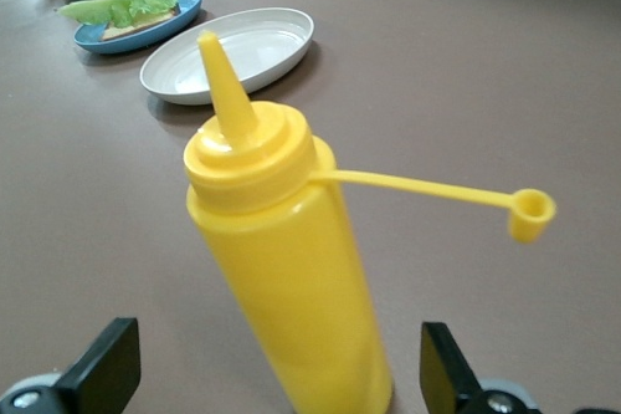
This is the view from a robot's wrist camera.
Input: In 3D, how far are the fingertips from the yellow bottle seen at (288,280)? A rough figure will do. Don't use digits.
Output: three centimetres
